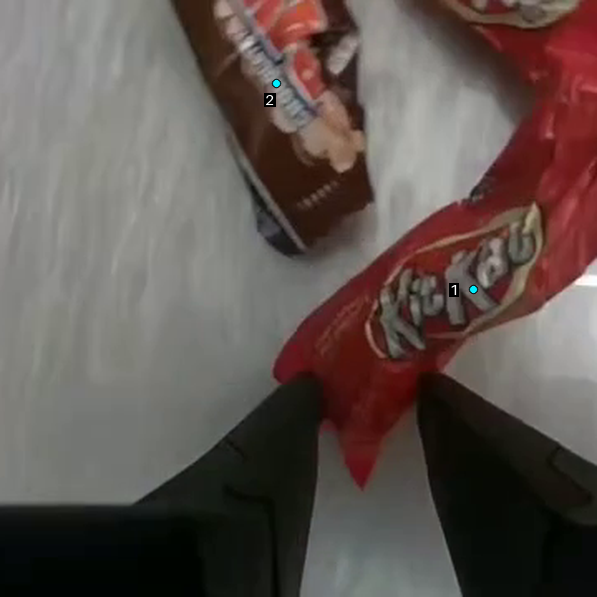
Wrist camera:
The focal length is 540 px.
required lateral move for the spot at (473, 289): Right
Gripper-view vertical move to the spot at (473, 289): Up
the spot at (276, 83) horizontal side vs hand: Left
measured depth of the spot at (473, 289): 3.5 in
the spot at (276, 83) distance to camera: 3.3 in
